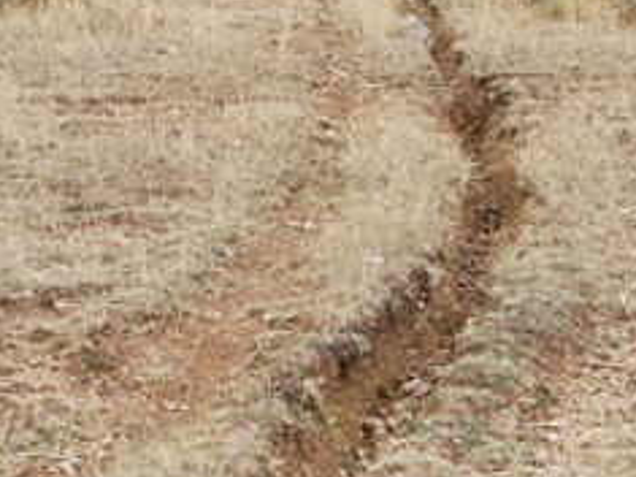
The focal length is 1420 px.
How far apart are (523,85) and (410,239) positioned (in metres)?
2.93

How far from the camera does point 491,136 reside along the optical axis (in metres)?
8.52

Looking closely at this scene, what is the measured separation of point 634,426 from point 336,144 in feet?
11.8

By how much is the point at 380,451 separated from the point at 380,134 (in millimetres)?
3604

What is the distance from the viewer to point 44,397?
16.9 ft

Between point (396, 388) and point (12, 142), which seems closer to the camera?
point (396, 388)

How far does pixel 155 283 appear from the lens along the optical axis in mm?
6150

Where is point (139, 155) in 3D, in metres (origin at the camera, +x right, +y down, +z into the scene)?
(-1.00, -0.46, 7.88)

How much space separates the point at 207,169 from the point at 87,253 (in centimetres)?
137

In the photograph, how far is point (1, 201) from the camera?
7.14 meters

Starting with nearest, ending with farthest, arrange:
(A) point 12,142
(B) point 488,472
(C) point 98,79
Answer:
1. (B) point 488,472
2. (A) point 12,142
3. (C) point 98,79

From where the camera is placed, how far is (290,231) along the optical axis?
22.8ft

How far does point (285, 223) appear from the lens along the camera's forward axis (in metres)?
7.04

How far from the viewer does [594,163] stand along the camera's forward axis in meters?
7.83

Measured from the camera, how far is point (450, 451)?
4.86m

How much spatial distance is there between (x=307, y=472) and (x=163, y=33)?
6.48m

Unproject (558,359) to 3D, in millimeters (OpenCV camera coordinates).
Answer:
(918, 464, 5597)

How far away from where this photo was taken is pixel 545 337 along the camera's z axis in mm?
5715

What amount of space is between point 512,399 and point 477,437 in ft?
1.16

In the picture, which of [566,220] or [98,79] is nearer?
[566,220]

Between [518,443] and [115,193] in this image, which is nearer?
[518,443]

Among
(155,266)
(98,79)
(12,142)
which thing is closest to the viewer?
(155,266)

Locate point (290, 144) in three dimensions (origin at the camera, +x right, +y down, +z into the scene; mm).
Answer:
(-162, -539, 8208)
